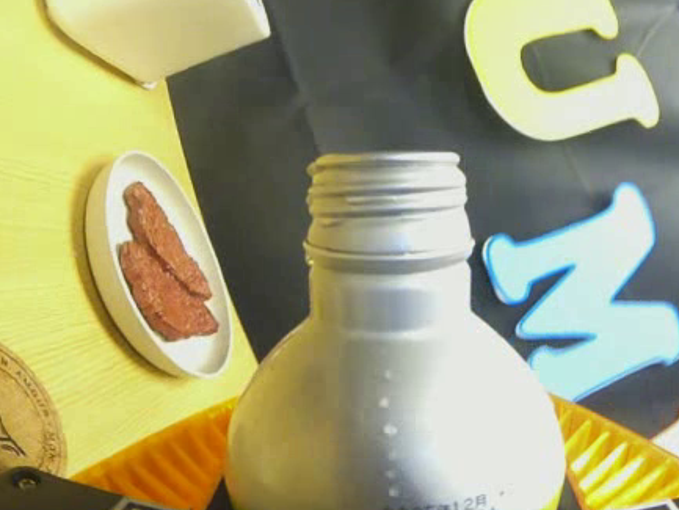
The camera depth at the small white plate @ (157, 264) is 38.5 centimeters.
Looking through the camera, the silver metal bottle @ (392, 421) is about 7.9 centimeters away.
In the comparison between the surface at (245, 19) and the surface at (504, 178), the closer to the camera is the surface at (245, 19).
